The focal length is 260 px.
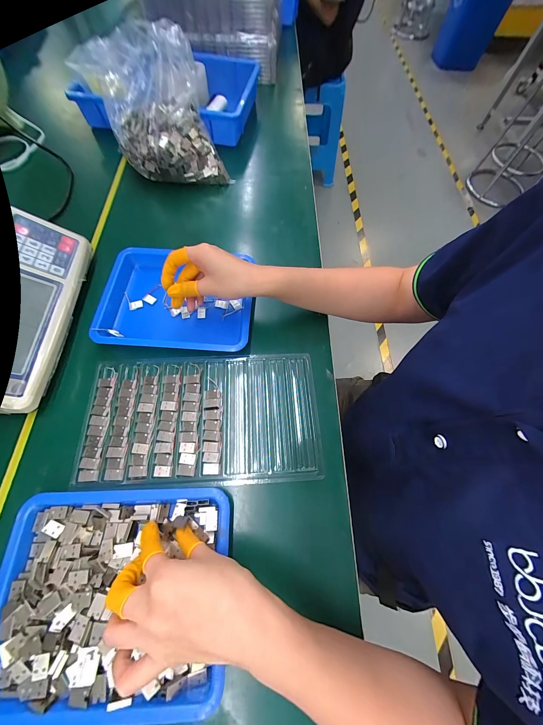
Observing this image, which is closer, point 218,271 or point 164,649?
point 164,649

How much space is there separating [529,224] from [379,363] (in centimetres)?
106.0

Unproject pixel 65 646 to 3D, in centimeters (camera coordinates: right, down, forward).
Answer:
(-18.3, 25.2, 23.4)

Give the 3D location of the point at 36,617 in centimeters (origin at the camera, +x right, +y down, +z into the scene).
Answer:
(-21.7, 23.5, 24.3)

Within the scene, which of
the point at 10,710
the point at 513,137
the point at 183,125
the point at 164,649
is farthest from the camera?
the point at 513,137

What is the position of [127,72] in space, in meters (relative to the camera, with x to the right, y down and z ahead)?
(-0.250, -0.502, 0.456)

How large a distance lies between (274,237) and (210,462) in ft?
1.304

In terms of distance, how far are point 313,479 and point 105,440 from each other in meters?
0.257

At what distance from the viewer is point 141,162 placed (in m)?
0.482

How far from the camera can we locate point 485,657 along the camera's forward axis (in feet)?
0.539

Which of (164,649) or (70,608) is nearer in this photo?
(164,649)

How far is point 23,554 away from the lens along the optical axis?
0.267 m

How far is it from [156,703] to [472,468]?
31.9 cm

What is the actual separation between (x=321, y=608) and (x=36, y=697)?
255 mm

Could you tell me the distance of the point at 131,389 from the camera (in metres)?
0.346

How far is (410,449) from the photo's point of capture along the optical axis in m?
0.232

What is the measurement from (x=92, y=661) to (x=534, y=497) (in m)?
0.361

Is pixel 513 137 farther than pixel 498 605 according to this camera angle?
Yes

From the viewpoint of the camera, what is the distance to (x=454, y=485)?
0.608 ft

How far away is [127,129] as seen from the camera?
473 millimetres

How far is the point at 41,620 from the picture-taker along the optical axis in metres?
0.244

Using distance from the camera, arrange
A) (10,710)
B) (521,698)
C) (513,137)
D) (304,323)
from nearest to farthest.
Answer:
1. (521,698)
2. (10,710)
3. (304,323)
4. (513,137)

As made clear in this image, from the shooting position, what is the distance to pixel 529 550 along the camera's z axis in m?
0.144
